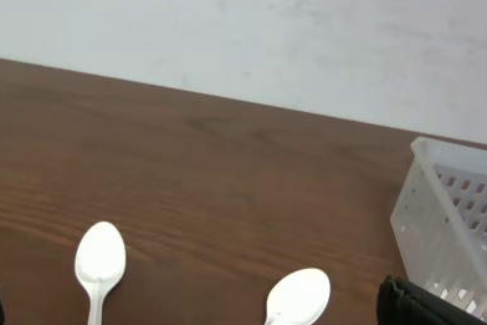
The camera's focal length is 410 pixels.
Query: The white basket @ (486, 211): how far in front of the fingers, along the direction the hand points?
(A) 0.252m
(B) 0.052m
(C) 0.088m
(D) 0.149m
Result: A
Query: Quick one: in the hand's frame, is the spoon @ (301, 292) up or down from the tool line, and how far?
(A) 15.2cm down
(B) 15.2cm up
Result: A
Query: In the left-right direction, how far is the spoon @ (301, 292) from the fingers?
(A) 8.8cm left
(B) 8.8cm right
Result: B
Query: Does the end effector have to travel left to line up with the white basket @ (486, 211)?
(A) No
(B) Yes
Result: A
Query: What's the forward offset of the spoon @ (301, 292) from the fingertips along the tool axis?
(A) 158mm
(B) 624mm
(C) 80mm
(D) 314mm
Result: A
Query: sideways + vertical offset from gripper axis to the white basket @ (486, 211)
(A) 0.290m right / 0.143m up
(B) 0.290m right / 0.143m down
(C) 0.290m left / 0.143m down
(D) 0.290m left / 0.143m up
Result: B
